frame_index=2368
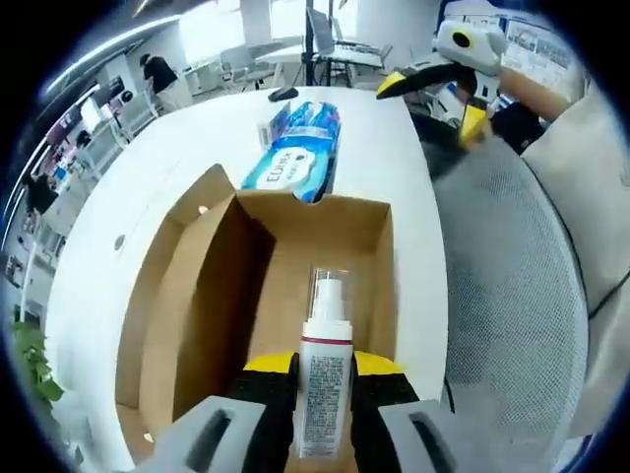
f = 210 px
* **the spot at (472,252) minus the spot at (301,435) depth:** 17.2 centimeters.
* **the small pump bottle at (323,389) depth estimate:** 9.1 centimeters.
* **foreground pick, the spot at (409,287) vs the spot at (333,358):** The spot at (333,358).
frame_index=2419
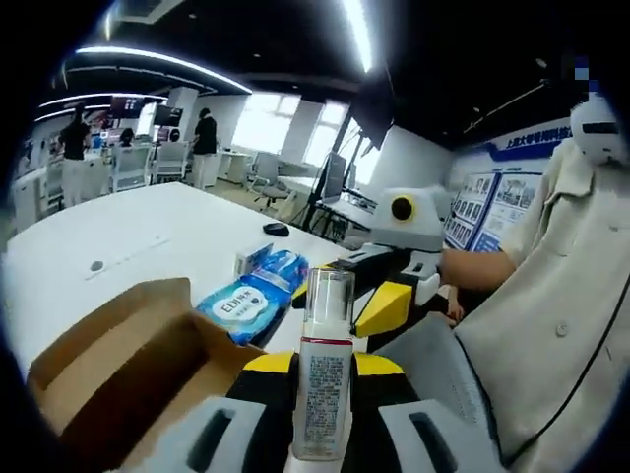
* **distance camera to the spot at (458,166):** 301.6 centimeters.
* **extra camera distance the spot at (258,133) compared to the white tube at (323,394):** 398.5 centimeters.
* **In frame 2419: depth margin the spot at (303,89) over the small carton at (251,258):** 292.2 centimeters.
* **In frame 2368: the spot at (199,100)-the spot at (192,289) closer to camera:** The spot at (192,289).
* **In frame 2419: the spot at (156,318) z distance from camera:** 19.6 centimeters.
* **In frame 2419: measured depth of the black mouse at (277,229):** 71.8 centimeters.
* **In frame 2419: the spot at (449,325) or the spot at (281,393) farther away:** The spot at (449,325).
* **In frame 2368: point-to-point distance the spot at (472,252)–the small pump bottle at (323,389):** 28.7 centimeters.
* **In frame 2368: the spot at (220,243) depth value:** 17.4 centimeters.
